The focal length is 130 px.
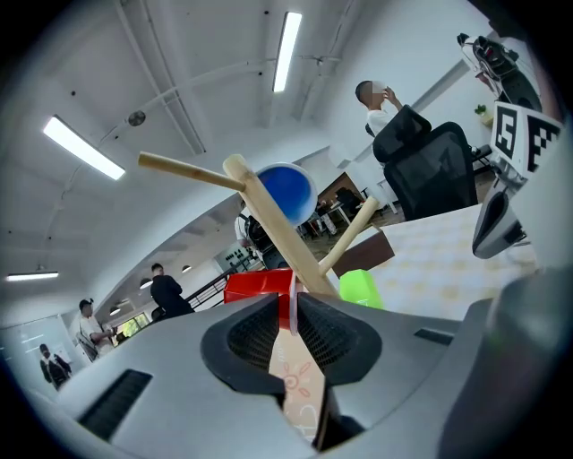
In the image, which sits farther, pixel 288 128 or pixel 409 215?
pixel 288 128

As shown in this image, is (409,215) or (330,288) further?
(409,215)

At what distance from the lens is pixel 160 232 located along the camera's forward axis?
218.8 cm

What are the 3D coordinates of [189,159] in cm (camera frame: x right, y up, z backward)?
(-219.9, 156.4, -250.9)

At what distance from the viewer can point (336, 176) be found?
149.85 inches

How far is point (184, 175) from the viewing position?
0.227 feet

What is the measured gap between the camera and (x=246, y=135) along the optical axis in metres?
2.88

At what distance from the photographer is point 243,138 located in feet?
9.36

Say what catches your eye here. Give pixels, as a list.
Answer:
- red cup (256,285)

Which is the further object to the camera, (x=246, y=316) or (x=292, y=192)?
(x=292, y=192)

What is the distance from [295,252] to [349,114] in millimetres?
3853

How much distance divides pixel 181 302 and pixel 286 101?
15.337 ft

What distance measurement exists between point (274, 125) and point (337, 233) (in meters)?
3.56

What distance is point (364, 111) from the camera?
2.14 metres

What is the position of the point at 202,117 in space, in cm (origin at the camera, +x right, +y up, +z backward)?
(-156.2, 206.6, -188.8)

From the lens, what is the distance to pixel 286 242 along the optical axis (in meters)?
0.11

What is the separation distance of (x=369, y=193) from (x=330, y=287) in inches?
151.05

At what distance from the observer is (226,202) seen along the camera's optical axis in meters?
2.70
